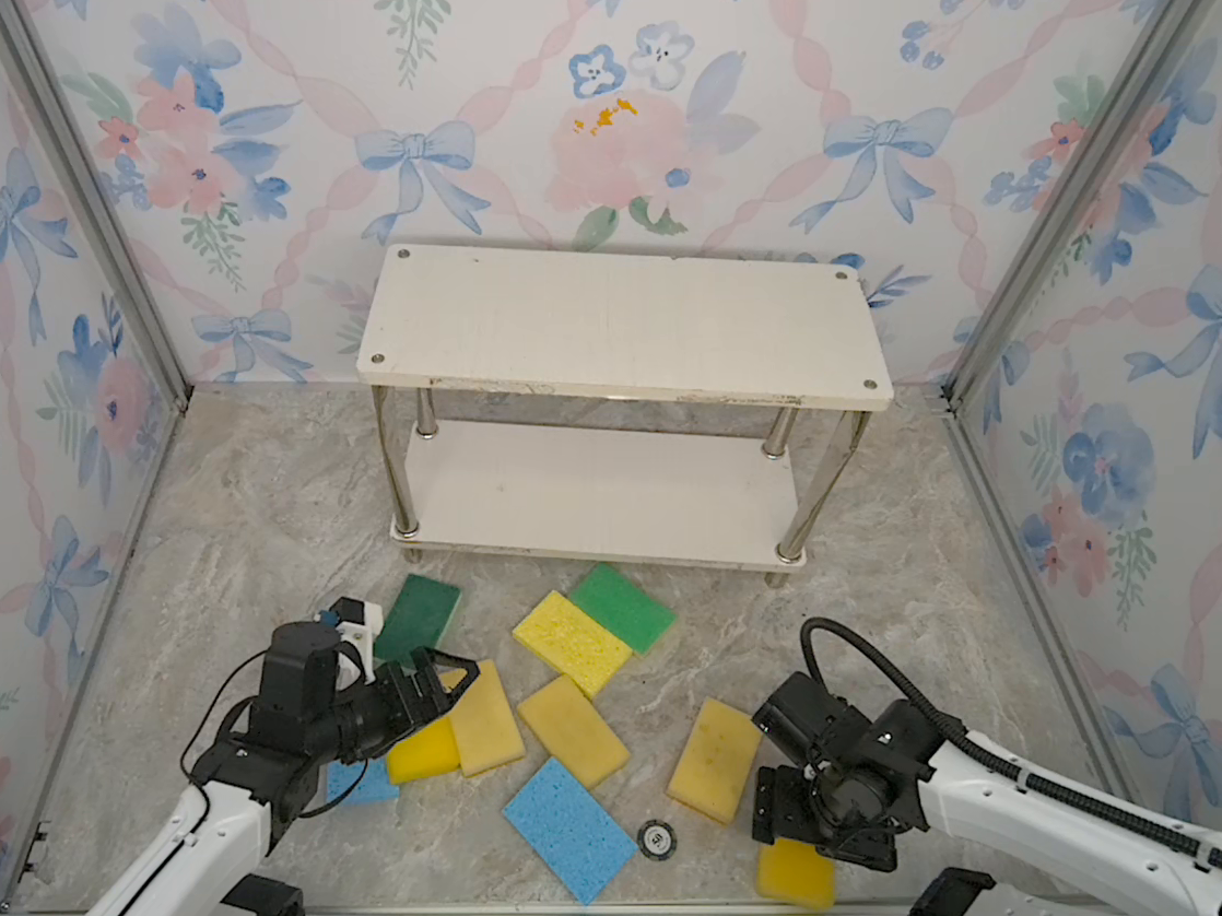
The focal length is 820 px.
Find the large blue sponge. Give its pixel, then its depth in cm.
(574, 834), 81.0 cm
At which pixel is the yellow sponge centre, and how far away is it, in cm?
(559, 715), 90.0 cm
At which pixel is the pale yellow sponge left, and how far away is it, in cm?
(486, 732), 88.2 cm
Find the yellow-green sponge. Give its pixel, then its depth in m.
(575, 644), 0.947 m
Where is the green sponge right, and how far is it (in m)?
(641, 622), 0.965 m
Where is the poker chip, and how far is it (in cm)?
(657, 841), 83.0 cm
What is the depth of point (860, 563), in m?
1.045
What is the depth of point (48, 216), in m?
0.946
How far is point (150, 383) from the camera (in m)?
1.203
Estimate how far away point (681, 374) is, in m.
0.763
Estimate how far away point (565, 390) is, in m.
0.764
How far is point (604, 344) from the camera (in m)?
0.788
